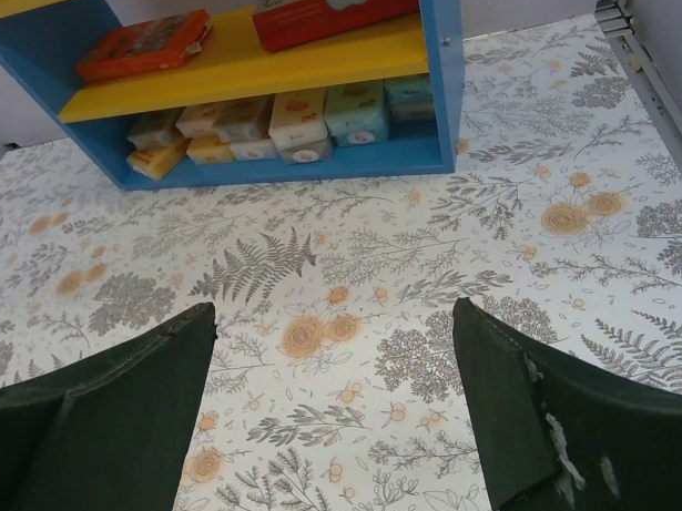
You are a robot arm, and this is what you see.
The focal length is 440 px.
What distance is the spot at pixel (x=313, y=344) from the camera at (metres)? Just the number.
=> 0.420
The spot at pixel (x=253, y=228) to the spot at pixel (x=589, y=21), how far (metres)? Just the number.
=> 0.535
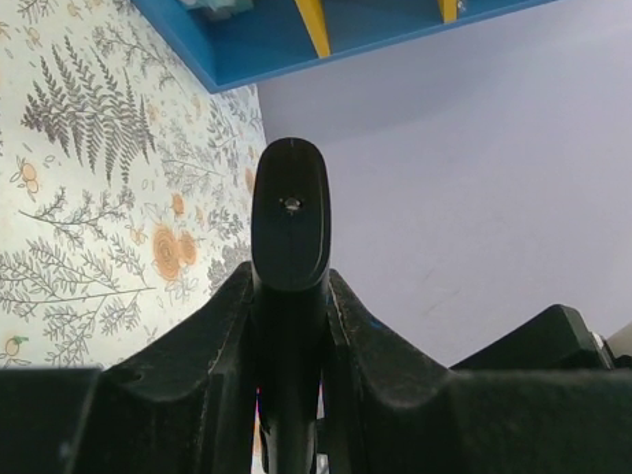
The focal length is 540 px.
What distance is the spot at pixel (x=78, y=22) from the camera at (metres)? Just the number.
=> 0.355
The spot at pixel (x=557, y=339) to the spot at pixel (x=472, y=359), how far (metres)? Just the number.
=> 0.034
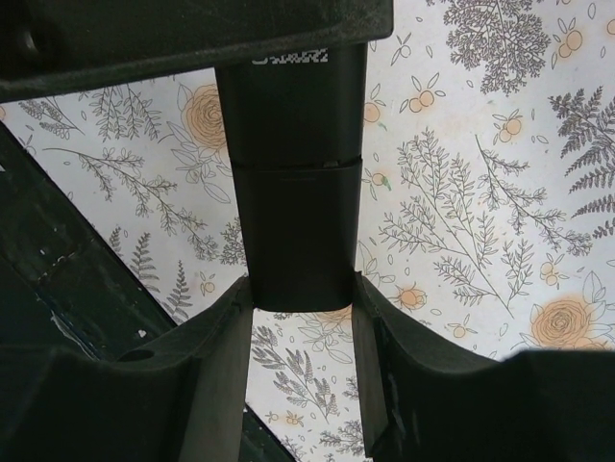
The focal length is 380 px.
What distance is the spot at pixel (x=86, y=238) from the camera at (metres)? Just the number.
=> 0.260
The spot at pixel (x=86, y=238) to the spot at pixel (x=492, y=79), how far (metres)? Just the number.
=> 0.289
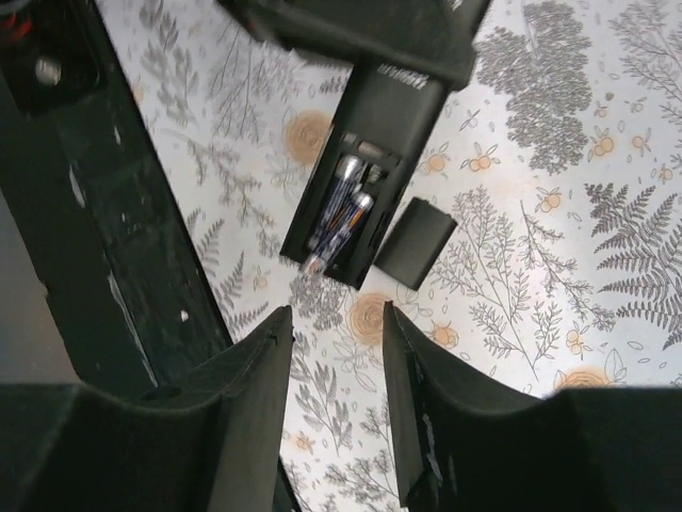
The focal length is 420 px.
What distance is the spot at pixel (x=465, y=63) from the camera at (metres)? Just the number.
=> 0.151
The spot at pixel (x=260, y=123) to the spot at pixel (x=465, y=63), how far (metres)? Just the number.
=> 0.202
